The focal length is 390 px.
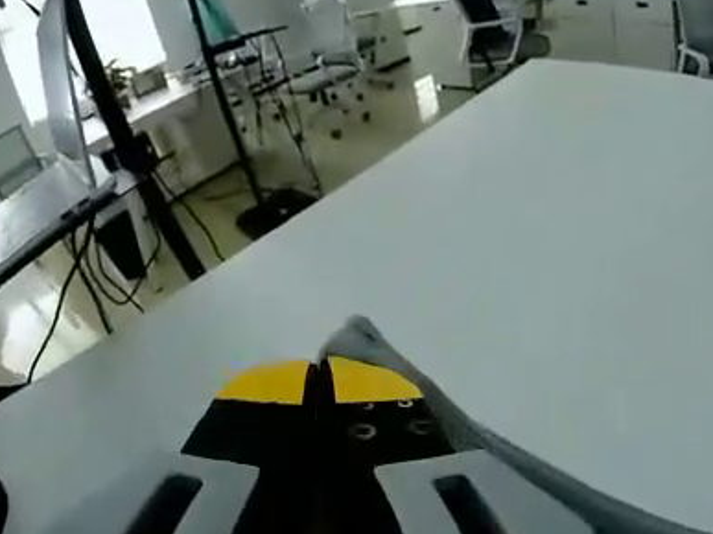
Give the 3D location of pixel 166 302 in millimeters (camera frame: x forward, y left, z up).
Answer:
(373, 196, -45)

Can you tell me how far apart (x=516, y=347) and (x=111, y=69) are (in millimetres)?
2933

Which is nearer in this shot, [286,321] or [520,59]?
[286,321]

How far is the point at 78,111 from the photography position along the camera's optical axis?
29.2 cm

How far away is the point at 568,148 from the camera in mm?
415

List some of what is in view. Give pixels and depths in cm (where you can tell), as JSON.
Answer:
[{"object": "table", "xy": [584, 236], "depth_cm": 30.3}, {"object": "grey towel", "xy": [621, 531]}]

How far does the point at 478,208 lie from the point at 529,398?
0.21 m

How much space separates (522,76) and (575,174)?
0.39 meters

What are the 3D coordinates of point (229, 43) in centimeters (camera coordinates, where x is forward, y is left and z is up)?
(126.9, 48.7, 86.2)

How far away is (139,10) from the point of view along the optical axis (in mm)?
3031

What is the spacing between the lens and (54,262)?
224.6cm

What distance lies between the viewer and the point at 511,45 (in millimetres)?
1718

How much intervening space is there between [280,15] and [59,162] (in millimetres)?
4257

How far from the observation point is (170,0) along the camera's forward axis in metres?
3.19

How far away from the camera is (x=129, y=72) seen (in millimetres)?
2234

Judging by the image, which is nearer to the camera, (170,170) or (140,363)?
(140,363)

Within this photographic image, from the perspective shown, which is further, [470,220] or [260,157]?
[260,157]

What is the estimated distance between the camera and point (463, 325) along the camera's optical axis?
0.28 m
